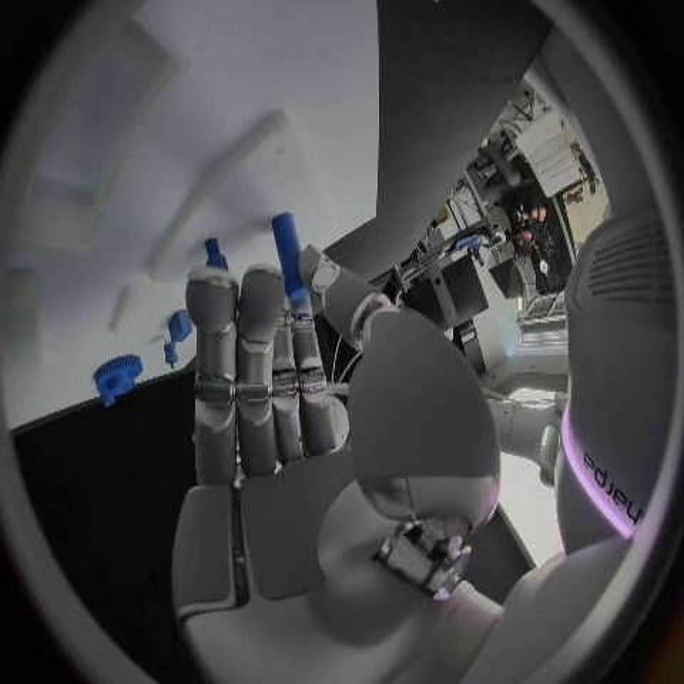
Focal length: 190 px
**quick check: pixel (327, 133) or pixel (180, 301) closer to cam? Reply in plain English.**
Of the two, pixel (327, 133) and pixel (180, 301), the one nearest the camera is pixel (327, 133).

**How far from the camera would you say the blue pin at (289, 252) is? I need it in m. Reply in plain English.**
Relative to the camera, the blue pin at (289, 252) sits at a depth of 0.12 m.

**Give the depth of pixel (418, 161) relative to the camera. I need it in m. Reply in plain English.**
Looking through the camera, pixel (418, 161) is about 0.15 m away.

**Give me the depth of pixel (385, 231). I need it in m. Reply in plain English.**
Pixel (385, 231) sits 0.29 m from the camera.

